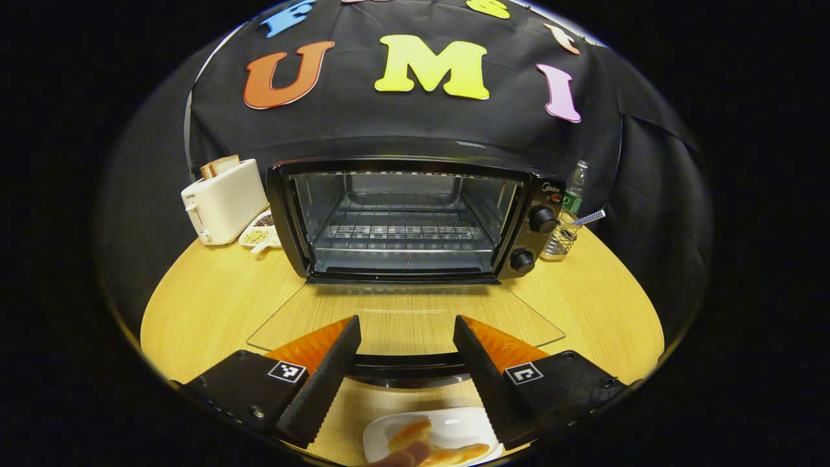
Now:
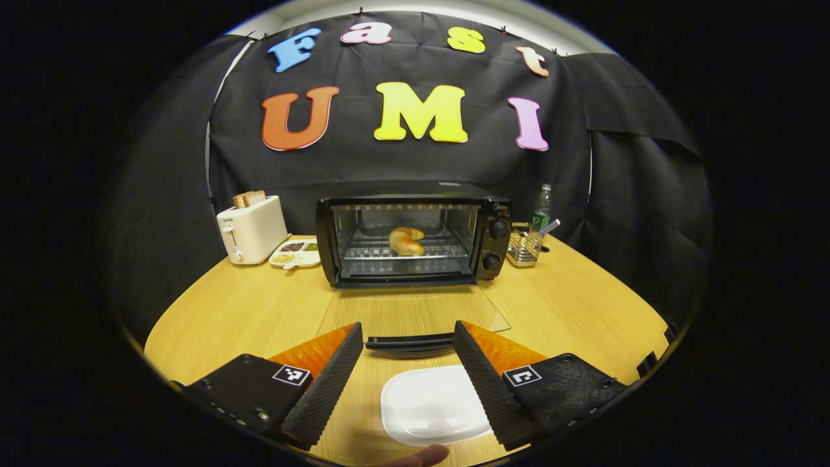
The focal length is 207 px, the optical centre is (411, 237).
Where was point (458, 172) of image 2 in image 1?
[477, 133]
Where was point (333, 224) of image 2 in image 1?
[296, 200]
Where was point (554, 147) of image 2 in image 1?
[586, 121]
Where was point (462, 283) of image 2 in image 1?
[478, 282]
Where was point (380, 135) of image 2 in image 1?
[382, 86]
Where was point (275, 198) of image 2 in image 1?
[250, 162]
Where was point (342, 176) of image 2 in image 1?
[333, 133]
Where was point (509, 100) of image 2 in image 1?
[538, 65]
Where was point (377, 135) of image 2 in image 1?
[379, 86]
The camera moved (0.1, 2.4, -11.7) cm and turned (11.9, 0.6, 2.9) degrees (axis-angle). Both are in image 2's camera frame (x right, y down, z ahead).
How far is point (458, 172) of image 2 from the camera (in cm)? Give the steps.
Same point in image 1: (477, 133)
Lens distortion: too large to triangulate
Depth by eye ≈ 69.1 cm
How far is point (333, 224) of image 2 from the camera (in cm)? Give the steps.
Same point in image 1: (296, 200)
Lens distortion: too large to triangulate
Depth by eye ≈ 30.7 cm
